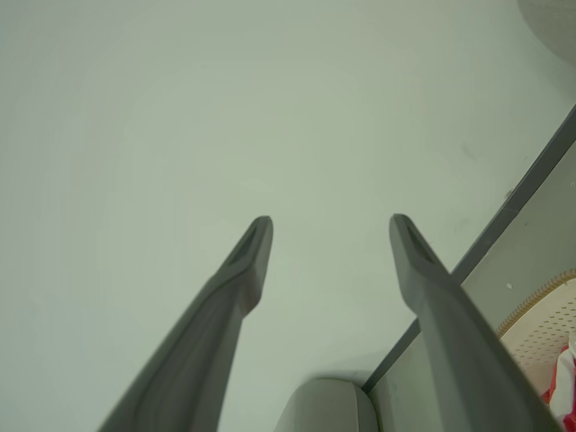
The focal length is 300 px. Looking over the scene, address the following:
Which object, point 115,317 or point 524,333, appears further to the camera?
point 115,317

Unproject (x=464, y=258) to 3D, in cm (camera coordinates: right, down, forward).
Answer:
(45.0, 10.9, 71.6)

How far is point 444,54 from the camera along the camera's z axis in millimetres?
424

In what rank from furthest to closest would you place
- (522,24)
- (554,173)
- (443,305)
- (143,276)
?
1. (143,276)
2. (554,173)
3. (522,24)
4. (443,305)

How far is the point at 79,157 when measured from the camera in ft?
1.899

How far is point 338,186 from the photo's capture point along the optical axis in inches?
23.55

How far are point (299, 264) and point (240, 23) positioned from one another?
1.756ft

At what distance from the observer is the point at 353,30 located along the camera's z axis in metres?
0.415

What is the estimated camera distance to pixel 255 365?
116.5cm

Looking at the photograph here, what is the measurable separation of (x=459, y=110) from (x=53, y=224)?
0.863 m

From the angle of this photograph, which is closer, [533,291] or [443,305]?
[443,305]

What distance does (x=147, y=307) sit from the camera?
914 millimetres

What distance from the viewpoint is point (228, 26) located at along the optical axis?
424 millimetres

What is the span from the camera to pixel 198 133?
0.540m

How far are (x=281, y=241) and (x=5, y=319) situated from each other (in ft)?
2.966

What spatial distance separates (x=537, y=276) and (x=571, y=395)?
0.234 metres

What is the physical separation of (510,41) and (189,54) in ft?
1.578

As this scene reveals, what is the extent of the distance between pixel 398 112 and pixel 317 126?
0.459ft

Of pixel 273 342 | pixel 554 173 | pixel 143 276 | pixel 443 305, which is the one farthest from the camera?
pixel 273 342

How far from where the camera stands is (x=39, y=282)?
0.839 meters

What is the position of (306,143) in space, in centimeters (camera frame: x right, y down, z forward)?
(3.5, -13.2, 53.9)

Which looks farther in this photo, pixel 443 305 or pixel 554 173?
pixel 554 173

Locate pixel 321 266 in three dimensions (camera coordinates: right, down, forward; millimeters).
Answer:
(90, 131, 768)
